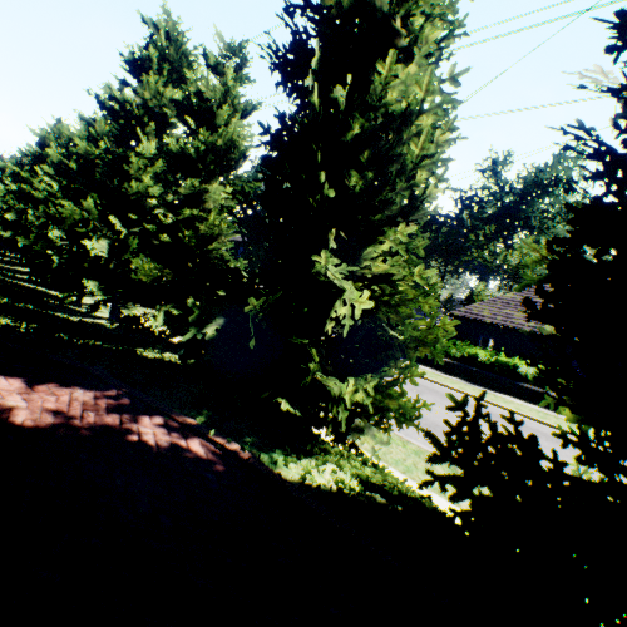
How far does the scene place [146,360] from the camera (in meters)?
8.99

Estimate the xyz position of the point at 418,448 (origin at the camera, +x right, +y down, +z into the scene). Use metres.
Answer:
(2.78, 3.58, 11.02)

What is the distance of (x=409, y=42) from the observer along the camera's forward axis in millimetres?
6430

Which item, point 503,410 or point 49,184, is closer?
point 503,410

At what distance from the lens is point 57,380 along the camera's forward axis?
5978 millimetres

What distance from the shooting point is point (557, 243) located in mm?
4142

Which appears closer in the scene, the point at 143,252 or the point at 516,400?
the point at 143,252

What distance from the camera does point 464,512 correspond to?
157 inches

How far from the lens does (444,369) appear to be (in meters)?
24.1

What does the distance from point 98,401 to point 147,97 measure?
1239 cm

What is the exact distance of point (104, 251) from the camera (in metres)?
13.8

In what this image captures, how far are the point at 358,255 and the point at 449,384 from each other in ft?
51.0

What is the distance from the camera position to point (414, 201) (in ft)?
21.7

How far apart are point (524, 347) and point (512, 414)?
21.3 metres

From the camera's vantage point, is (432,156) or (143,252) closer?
(432,156)

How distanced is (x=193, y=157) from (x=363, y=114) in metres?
5.67

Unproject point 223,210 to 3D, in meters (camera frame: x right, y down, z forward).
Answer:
(-2.71, -3.13, 11.87)

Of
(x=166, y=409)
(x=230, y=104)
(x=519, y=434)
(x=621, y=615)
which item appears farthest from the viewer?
(x=230, y=104)

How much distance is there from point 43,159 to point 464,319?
33.4 meters

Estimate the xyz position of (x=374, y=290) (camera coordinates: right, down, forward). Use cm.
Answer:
(96, -38, 640)

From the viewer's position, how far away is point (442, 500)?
8.45m

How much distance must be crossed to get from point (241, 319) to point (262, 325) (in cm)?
58

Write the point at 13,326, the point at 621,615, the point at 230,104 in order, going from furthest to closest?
the point at 230,104 > the point at 13,326 > the point at 621,615
